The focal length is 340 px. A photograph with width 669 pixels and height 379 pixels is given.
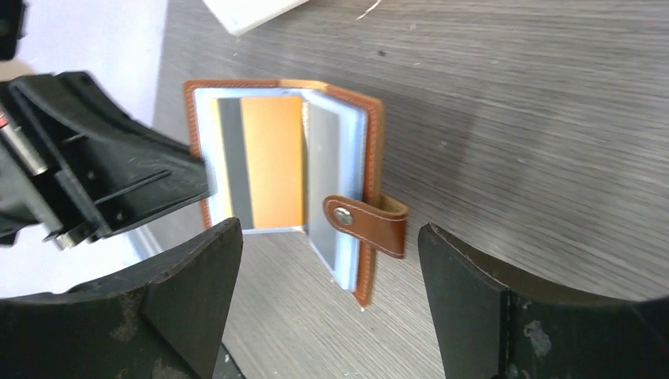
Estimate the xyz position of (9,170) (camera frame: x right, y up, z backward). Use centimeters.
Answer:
(-17.9, 1.1, -18.4)

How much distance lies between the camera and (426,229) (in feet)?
0.454

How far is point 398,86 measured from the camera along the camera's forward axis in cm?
22.4

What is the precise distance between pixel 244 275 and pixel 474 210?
26.0cm

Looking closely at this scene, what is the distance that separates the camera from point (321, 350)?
28.0cm

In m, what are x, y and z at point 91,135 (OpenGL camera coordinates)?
(-0.139, 0.031, -0.192)

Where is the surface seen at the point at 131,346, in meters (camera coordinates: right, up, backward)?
(-0.042, -0.032, -0.069)

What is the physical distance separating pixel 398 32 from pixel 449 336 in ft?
0.616

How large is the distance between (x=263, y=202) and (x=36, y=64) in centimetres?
52.2

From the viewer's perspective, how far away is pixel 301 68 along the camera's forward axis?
0.292m

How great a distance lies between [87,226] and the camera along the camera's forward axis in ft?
0.678

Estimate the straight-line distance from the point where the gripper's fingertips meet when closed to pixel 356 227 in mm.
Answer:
12

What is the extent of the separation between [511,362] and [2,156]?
0.813 feet

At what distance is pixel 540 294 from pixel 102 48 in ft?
2.210

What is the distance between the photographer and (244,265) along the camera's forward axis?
0.364 metres

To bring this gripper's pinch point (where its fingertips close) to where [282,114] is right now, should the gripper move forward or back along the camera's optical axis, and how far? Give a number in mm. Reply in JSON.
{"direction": "forward", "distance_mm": 44}

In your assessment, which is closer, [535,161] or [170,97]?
[535,161]

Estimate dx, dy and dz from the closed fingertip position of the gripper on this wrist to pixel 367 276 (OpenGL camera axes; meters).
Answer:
(0.018, -0.026, -0.019)

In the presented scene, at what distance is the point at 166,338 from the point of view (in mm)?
84

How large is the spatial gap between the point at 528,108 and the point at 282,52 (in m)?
0.220

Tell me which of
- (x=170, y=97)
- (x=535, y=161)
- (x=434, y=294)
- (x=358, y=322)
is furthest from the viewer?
(x=170, y=97)

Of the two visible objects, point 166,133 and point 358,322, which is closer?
point 358,322

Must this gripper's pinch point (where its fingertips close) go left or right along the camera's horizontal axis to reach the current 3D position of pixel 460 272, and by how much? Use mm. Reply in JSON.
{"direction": "right", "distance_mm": 40}

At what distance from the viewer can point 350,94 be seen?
0.155 metres

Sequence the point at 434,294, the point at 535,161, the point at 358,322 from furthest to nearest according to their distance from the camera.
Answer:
the point at 358,322
the point at 535,161
the point at 434,294

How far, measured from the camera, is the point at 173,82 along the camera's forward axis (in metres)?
0.502

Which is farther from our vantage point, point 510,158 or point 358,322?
point 358,322
